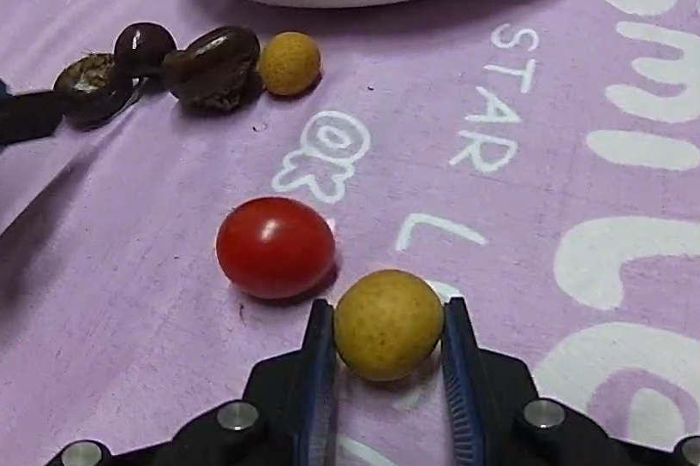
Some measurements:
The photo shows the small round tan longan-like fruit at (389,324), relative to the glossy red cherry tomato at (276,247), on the right.
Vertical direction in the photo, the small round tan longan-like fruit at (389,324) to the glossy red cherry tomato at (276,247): up.
